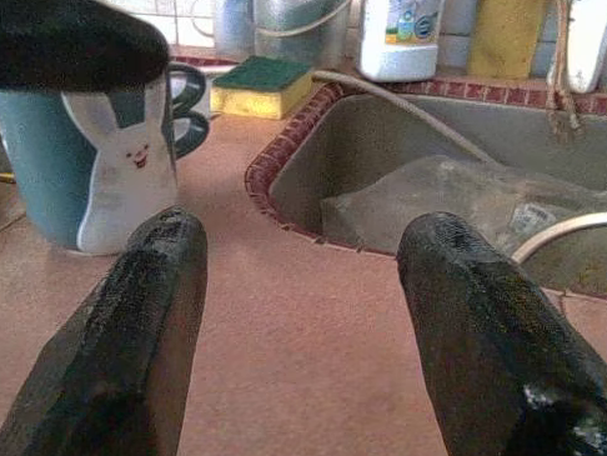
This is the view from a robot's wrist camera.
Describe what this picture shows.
Dark gripper fingers reach over a pinkish countertop beside a sink, with a teal mug, a sponge and some bottles and containers around it.
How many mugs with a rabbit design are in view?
There is one.
I'd like to know the distance between pixel 40,297 and the white bunny at 106,174. I need it in cm.
6.4 centimeters.
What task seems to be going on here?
The gripper seems to be handling things beside a kitchen sink, though the exact task isn't clear.
